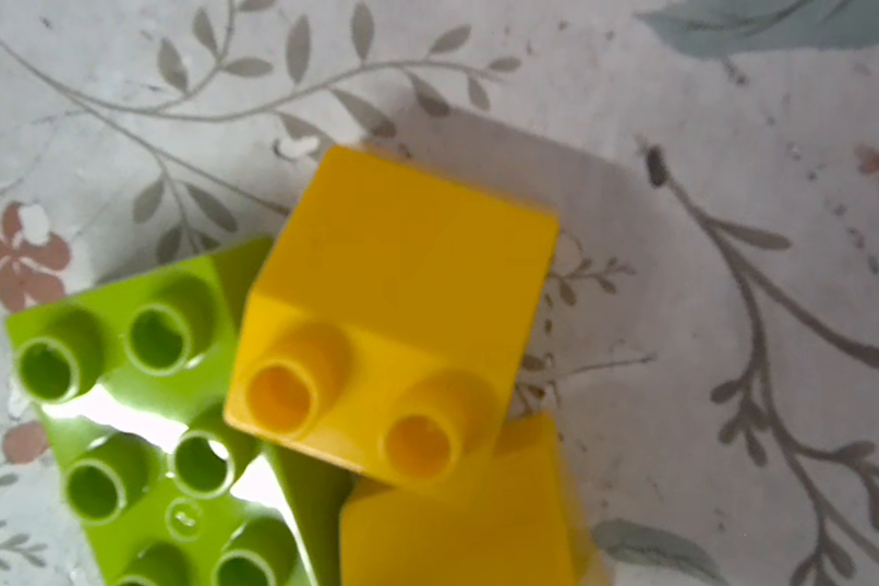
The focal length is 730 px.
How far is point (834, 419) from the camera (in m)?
0.108
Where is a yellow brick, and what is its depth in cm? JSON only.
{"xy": [399, 280], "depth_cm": 8.6}
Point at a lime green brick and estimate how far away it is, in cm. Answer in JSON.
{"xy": [203, 507], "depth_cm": 9.9}
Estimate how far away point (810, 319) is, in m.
0.105
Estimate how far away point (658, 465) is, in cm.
11.2
